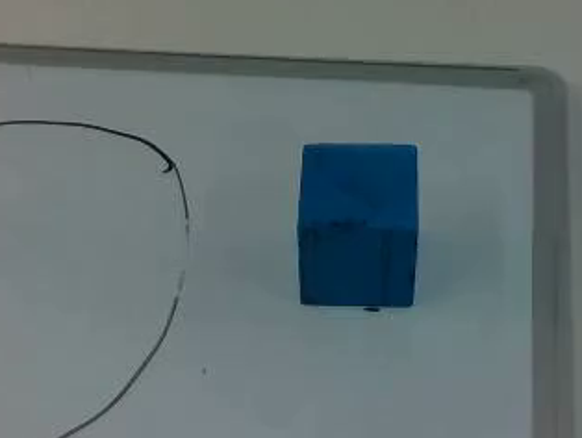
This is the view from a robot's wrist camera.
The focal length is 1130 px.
Q1. What distance is the blue cube seen at (358, 227) from the camera at?
A1. I'd say 17.9 inches.

Q2. Of the point at (147, 299) and the point at (486, 19), which is a longer way from the camera?
A2. The farther one is the point at (486, 19).

Q3. Depth reading at the point at (169, 390)?
A3. It's 18.3 inches away.

Q4. Please tell me the depth of the point at (393, 403) as seen from the camera.
A4. It's about 17.9 inches away.

